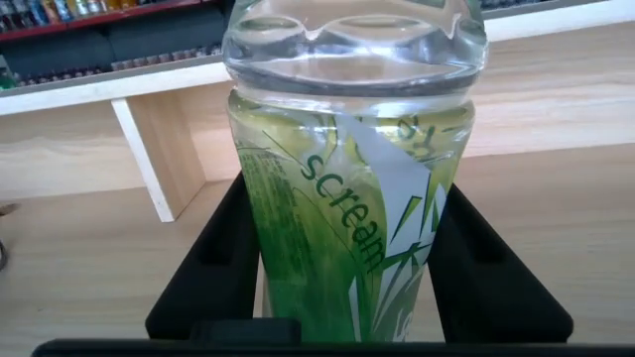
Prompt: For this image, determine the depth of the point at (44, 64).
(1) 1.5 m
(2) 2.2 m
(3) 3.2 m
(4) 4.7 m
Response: (2)

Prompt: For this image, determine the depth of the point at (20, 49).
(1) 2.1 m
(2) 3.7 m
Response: (1)

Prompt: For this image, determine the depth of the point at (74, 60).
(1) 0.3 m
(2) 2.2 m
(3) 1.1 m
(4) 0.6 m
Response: (2)

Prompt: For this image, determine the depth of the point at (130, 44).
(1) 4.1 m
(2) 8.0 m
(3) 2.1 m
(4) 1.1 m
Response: (3)

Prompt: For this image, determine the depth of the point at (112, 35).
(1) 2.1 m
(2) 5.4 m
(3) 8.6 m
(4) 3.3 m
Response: (1)

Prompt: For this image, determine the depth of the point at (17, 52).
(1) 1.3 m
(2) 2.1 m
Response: (2)

